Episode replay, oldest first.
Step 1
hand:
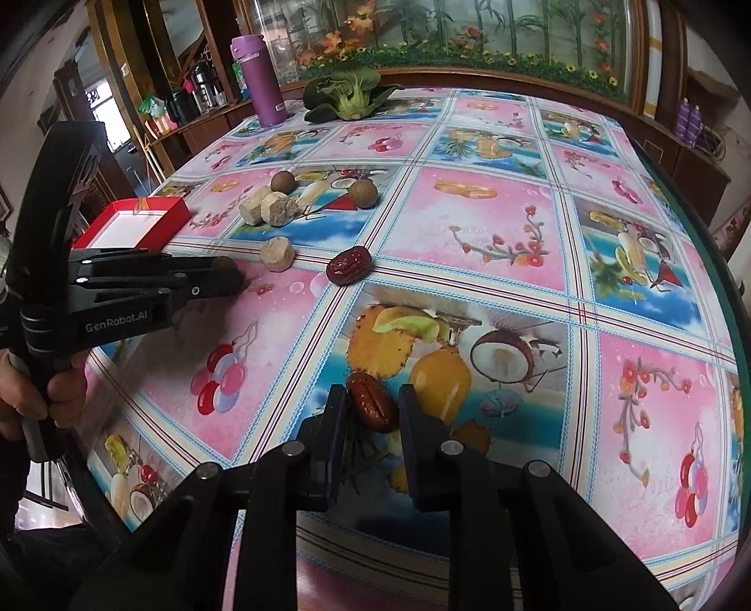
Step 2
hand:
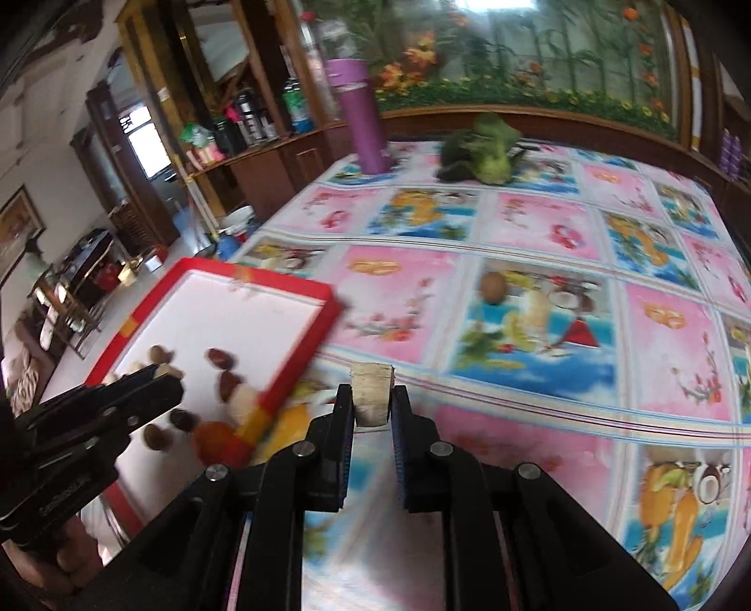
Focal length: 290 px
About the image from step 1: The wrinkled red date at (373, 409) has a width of 16 millimetres.
